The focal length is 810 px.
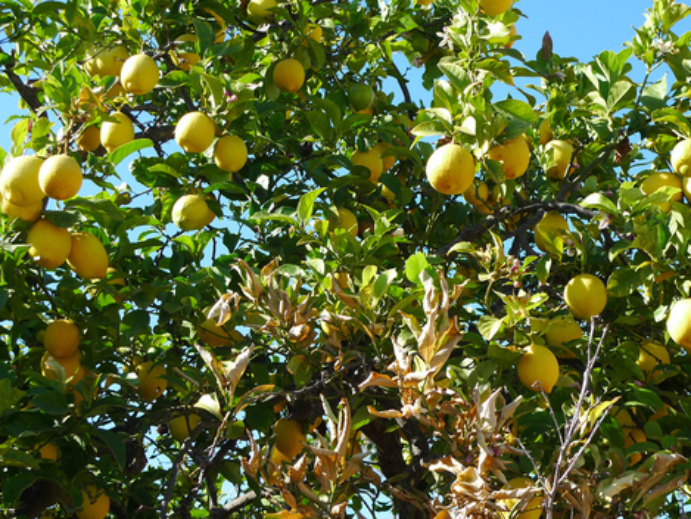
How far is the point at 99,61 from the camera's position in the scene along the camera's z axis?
11.4ft

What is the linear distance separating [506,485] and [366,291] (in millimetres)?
790

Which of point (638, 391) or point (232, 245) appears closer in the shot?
point (638, 391)

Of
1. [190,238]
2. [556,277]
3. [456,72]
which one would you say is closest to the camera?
[456,72]

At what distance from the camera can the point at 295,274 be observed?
263 cm

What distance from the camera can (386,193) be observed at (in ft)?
11.8

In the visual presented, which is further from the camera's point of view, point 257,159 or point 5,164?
point 257,159

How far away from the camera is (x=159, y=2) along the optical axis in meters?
3.37

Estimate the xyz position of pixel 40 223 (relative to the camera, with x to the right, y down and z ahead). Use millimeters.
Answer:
(-926, -110, 2452)

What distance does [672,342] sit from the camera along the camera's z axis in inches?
119

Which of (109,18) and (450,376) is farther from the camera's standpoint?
(109,18)

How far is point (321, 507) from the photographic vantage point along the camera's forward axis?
1710mm

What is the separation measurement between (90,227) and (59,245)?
0.34 m

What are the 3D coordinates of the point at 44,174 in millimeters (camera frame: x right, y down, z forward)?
(-845, -238, 2270)

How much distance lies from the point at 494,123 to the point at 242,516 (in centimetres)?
228

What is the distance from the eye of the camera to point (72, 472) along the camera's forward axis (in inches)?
106

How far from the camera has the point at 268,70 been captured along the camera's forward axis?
3.48m

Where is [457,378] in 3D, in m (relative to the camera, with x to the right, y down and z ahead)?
(0.32, 0.34, 2.31)

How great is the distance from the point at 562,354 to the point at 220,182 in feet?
4.63

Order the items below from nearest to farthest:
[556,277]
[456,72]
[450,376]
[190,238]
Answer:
[450,376]
[456,72]
[190,238]
[556,277]

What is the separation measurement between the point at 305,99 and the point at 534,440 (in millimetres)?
1916

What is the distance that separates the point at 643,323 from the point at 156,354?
1.88m

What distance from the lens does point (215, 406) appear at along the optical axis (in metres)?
1.92
